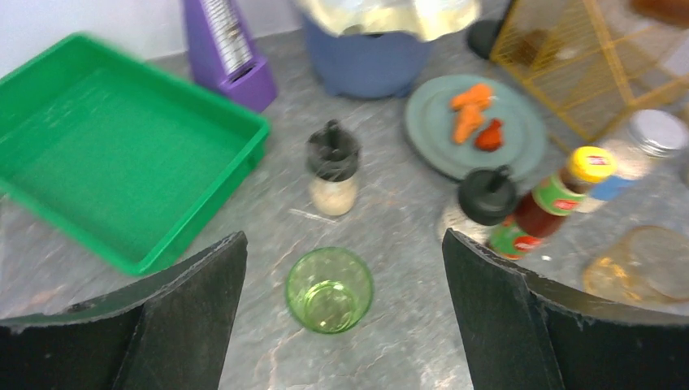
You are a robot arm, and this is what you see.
Would the gripper still be short of the bottle at (x=548, y=203) after advancing 100 millimeters in the direction it points? Answer yes or no.
Yes
In gripper-forward terms, how far away is the plate at (x=451, y=158) from the tips? In mm, please.
293 millimeters
To grab the plate at (x=451, y=158), do I steer left or right?
Right
Is it a move to the right to line the TCP up with the bottle at (x=548, y=203)? Answer yes or no.
Yes
